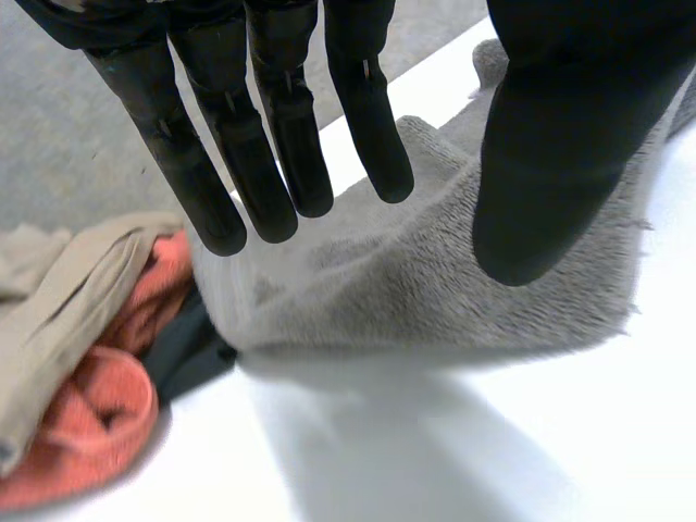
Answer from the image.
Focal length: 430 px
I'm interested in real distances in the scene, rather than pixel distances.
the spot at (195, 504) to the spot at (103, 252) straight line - 206 mm
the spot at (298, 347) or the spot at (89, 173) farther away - the spot at (89, 173)
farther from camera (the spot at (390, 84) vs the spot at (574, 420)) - the spot at (390, 84)
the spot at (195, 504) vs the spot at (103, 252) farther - the spot at (103, 252)
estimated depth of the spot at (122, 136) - 611 mm
